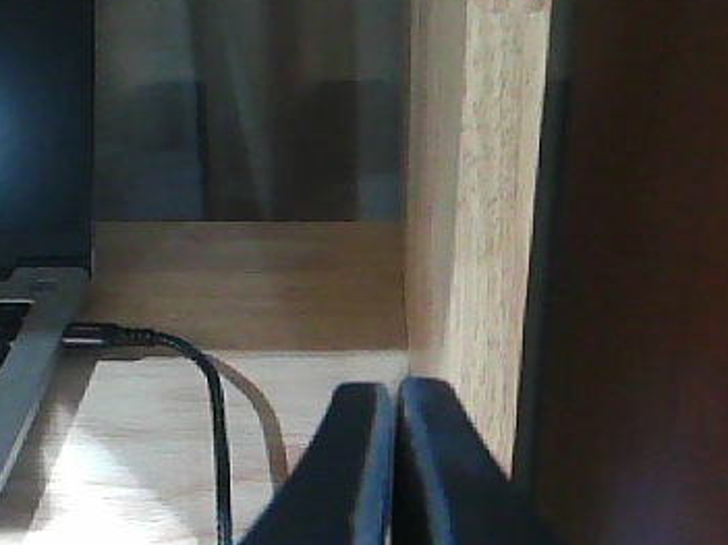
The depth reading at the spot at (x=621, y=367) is 24.5 in.
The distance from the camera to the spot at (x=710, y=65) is 18.5 in.
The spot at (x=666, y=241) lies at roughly 21.1 in from the camera.
